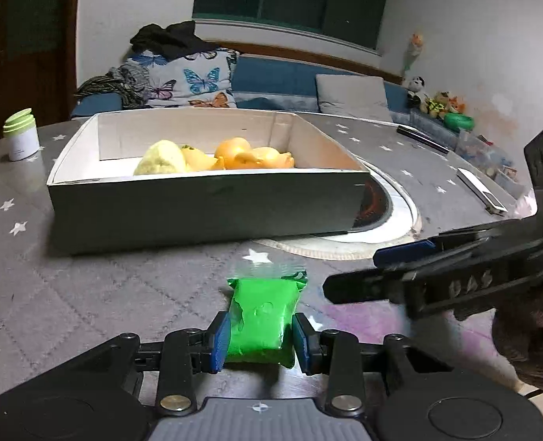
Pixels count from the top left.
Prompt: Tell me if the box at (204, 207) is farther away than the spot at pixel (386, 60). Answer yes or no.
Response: no

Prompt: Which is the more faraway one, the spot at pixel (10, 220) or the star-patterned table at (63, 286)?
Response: the spot at pixel (10, 220)

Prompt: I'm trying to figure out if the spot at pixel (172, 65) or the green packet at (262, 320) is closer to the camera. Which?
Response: the green packet at (262, 320)

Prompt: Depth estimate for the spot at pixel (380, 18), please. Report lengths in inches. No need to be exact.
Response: 99 in

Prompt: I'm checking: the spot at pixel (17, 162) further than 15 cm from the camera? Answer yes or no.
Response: yes

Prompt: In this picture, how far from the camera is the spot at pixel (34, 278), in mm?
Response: 181 mm

